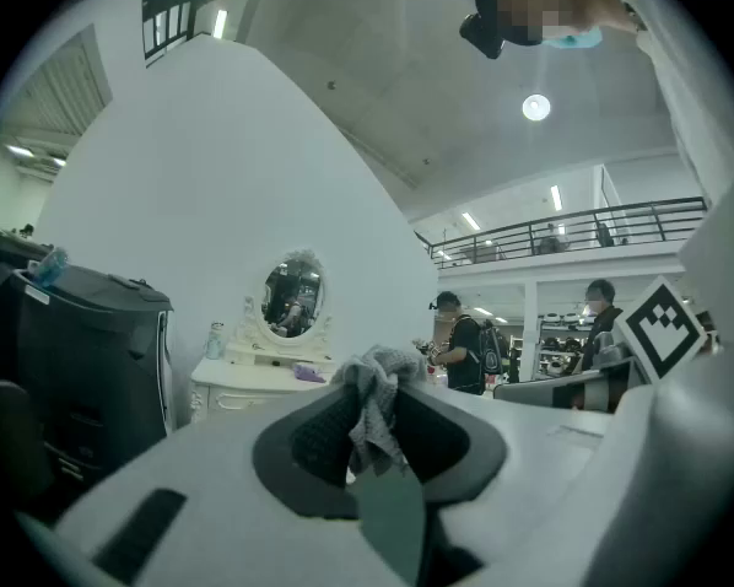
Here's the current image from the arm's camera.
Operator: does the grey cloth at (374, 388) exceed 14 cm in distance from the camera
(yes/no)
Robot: no
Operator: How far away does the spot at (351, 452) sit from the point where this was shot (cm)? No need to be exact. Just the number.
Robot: 9
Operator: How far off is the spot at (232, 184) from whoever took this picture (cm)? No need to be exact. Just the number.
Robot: 97
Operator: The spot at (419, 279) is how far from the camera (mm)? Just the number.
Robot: 2127
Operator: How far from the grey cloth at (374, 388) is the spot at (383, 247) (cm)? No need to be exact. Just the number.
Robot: 177
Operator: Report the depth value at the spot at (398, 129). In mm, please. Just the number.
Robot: 3492
